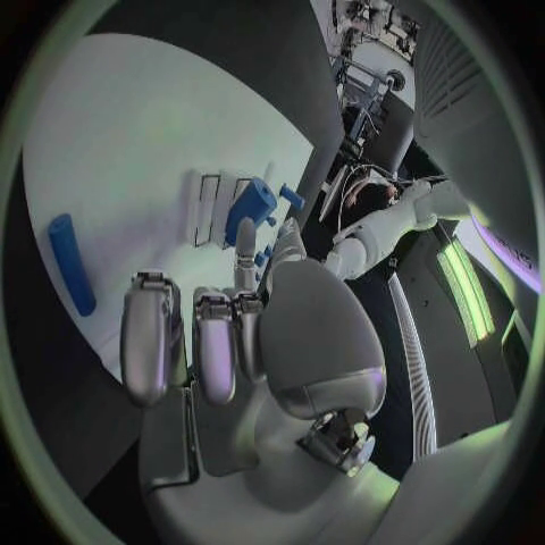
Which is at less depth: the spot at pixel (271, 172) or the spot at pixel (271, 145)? spot at pixel (271, 145)
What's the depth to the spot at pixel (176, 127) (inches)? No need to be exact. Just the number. 3
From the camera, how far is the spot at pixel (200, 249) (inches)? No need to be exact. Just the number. 6
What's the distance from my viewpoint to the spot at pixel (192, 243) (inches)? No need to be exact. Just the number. 5
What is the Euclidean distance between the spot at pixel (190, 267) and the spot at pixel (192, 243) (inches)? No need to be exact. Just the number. 1
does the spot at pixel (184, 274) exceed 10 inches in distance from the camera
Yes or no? no
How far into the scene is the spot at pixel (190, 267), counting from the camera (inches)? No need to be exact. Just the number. 6
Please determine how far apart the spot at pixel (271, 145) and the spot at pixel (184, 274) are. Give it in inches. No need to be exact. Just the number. 6
